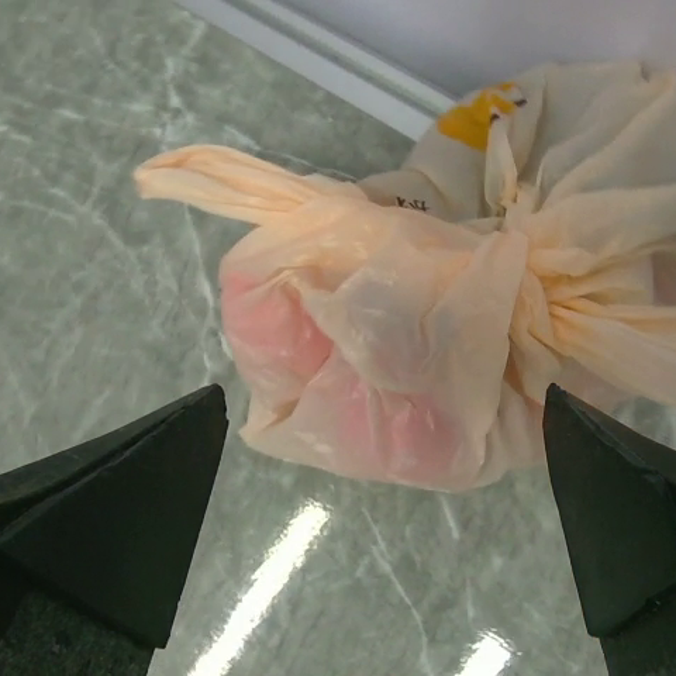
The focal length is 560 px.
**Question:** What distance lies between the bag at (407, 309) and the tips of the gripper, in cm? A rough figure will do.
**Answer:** 8 centimeters

